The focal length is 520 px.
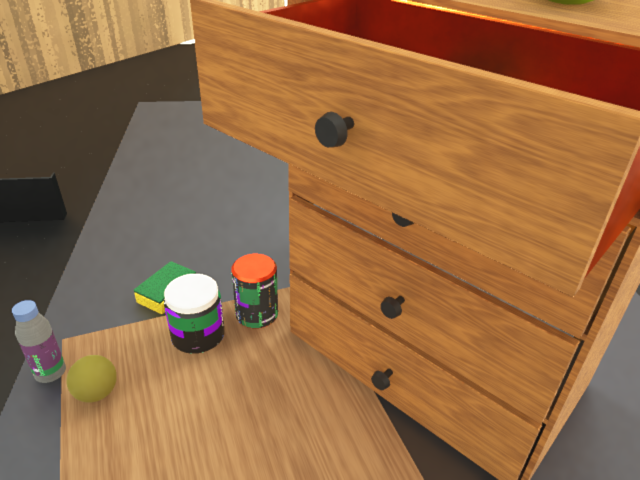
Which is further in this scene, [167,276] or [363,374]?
[167,276]

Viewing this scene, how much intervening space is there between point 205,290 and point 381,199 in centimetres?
46.1

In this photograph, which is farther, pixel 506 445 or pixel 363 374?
pixel 363 374

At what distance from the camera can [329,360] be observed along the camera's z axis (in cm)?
84.0

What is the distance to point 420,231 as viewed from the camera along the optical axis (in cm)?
58.5

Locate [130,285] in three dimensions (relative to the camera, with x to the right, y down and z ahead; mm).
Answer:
(-353, 85, 976)

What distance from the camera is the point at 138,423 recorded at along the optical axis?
738mm

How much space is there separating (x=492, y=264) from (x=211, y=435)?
1.477 feet

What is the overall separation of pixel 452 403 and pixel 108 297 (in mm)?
626

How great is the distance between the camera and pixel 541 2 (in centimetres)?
46.4

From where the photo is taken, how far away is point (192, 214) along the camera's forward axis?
1.175m

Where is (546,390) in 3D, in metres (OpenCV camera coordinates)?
(0.242, 0.160, 0.559)

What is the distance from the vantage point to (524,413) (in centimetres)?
59.5

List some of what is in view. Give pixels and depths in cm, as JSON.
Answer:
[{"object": "jar", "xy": [194, 313], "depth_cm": 79.4}, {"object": "bottle", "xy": [38, 342], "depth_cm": 74.6}, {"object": "can", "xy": [255, 290], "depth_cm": 83.8}, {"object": "sponge", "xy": [157, 286], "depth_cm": 92.8}]

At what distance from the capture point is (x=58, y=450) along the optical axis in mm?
703

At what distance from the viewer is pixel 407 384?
720mm

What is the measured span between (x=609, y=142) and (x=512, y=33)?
291 mm

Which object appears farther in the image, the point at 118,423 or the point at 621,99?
the point at 118,423
